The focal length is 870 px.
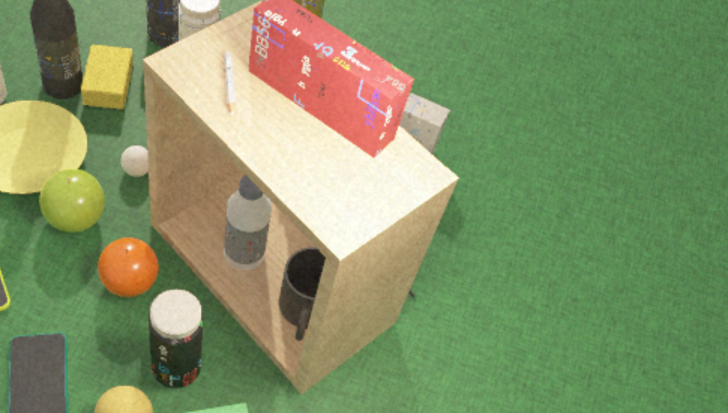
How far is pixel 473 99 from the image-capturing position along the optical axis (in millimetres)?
1409

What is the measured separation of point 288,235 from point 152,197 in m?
0.191

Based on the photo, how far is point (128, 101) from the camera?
128.8cm

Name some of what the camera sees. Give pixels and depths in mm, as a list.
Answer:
- bottle (54, 32): 1164 mm
- sponge (107, 78): 1254 mm
- plate (24, 146): 1203 mm

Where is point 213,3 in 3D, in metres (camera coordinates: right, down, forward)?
(-0.213, -0.286, 1.233)

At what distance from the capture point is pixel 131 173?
3.899 ft

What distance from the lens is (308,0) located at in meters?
1.199

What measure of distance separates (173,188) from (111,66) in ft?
0.889

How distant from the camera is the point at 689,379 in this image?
1178 mm

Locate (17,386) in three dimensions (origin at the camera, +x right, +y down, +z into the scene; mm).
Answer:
(-410, 213, 995)

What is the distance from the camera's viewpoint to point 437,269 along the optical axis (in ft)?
3.966

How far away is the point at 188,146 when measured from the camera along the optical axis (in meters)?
1.070

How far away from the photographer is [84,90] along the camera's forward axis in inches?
48.64
